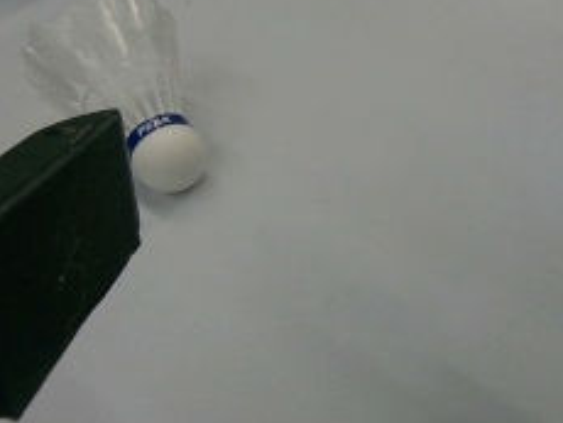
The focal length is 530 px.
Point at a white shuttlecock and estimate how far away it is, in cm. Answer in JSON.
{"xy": [123, 89], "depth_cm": 19.7}
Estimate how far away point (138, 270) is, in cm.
17.4
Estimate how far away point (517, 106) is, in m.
0.225
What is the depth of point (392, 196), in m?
0.190
